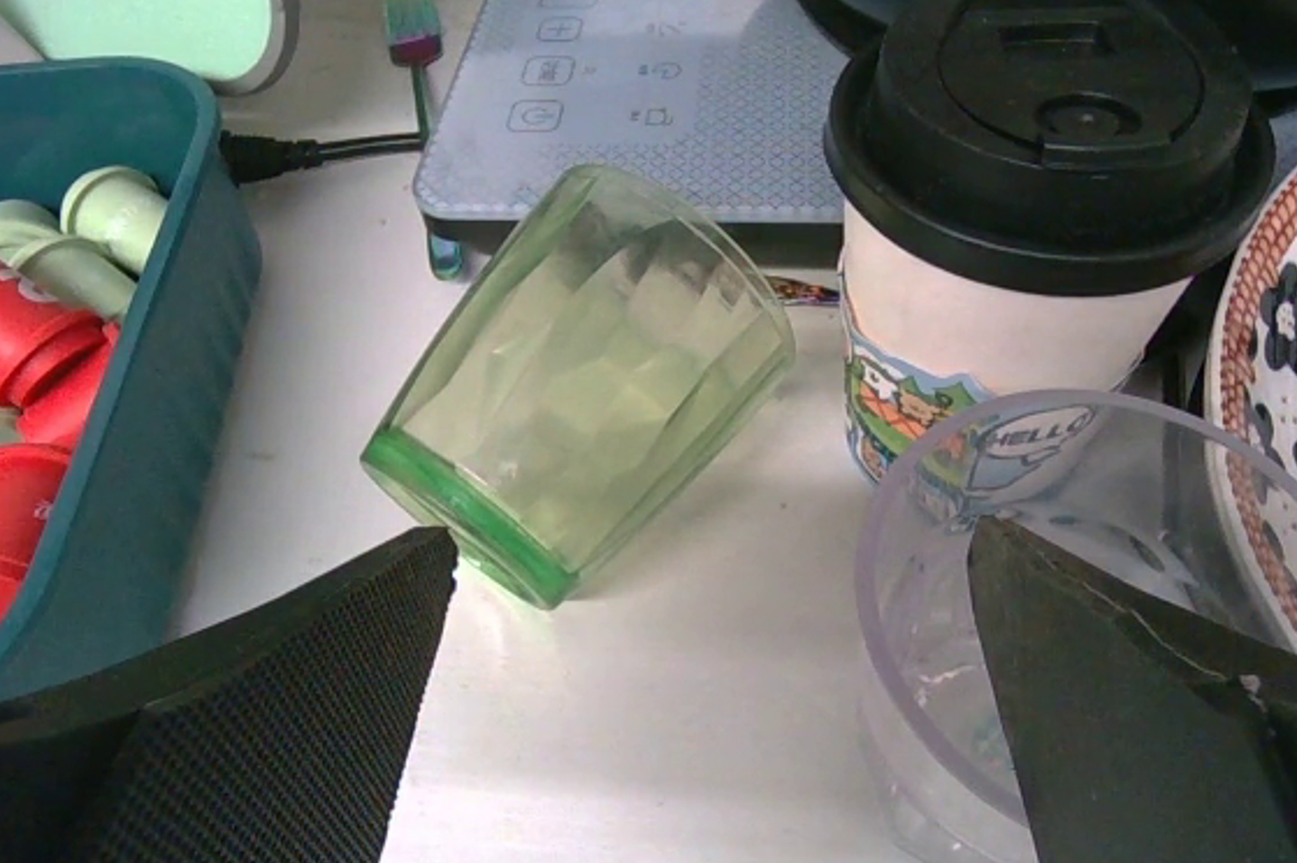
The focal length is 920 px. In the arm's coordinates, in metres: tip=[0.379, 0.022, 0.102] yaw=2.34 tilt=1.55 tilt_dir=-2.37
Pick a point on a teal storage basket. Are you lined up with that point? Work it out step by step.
Teal storage basket: pixel (45, 121)
Where the gripper would land if lowered vertically: (707, 753)
Gap right in the image ~ -0.215 m
Gap up in the image ~ 0.188 m
Image right, in the arm's axes = (cos(yaw), sin(yaw)) = (cos(2.34), sin(2.34)) = (-0.696, 0.718)
Image up, in the arm's axes = (-sin(yaw), cos(yaw)) = (-0.718, -0.696)
Move = gap right * image right + gap up * image up = -0.215 * (-0.696, 0.718) + 0.188 * (-0.718, -0.696) = (0.015, -0.285) m
Goal = tip + move = (0.379, 0.022) + (0.015, -0.285) = (0.394, -0.263) m
Length of the move = sqrt(0.015**2 + (-0.285)**2) = 0.285 m
Lined up (within 0.02 m)? 0.285 >= 0.02, so no
